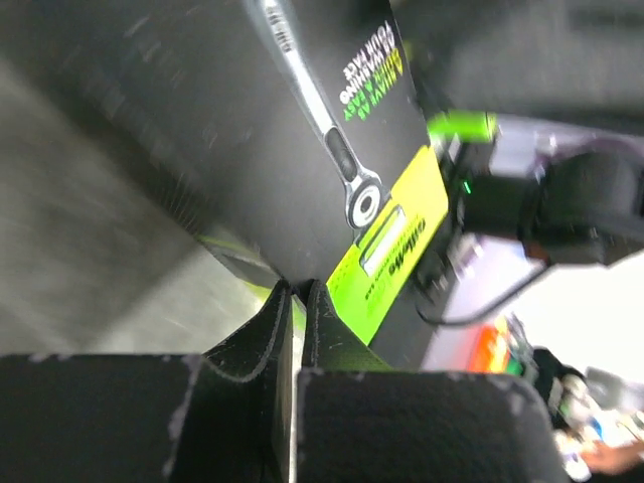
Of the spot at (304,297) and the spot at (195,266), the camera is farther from the spot at (195,266).
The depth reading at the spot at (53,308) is 12.5cm.
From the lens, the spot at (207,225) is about 12.8cm away.
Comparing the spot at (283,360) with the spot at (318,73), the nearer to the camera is the spot at (283,360).
